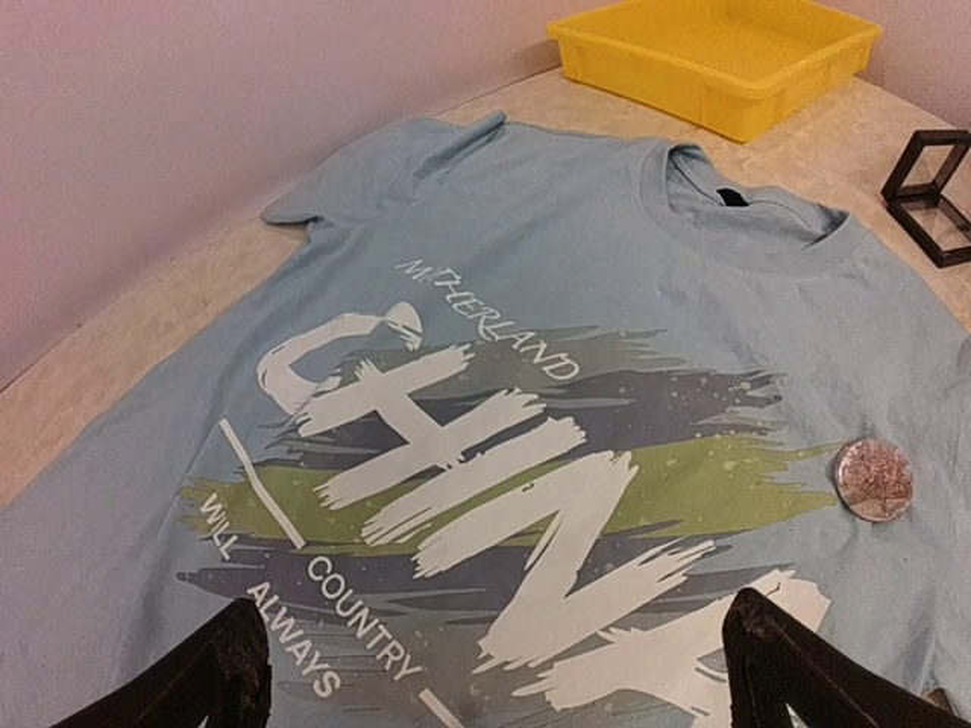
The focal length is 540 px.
<question>The distance from the gripper fingertips to the small round patterned disc is what?
1: 1.9 inches 2: 3.9 inches 3: 8.1 inches</question>
<answer>3</answer>
<question>If I'm looking through this camera, how far away is the T-shirt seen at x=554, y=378?
1: 10.8 inches 2: 5.0 inches</question>
<answer>1</answer>
<question>For alignment with the T-shirt, is a left correction of the hand required?
1: Yes 2: No</question>
<answer>2</answer>
